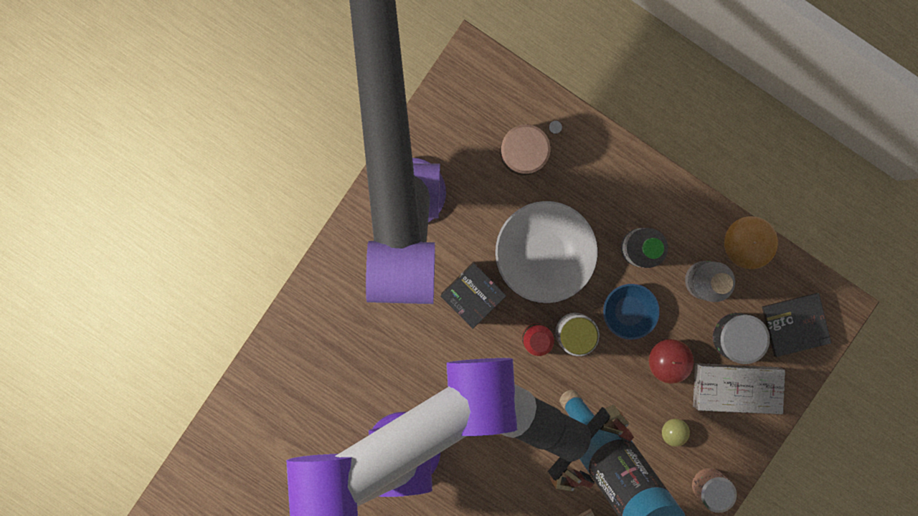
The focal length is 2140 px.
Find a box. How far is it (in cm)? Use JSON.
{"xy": [472, 295], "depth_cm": 313.1}
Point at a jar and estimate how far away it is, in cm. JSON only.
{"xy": [577, 334], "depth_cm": 320.4}
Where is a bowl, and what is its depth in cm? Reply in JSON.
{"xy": [546, 251], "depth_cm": 332.3}
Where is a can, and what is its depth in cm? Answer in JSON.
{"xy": [741, 337], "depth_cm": 321.8}
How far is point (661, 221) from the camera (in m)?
3.33
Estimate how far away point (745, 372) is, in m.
3.25
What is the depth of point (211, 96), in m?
3.93
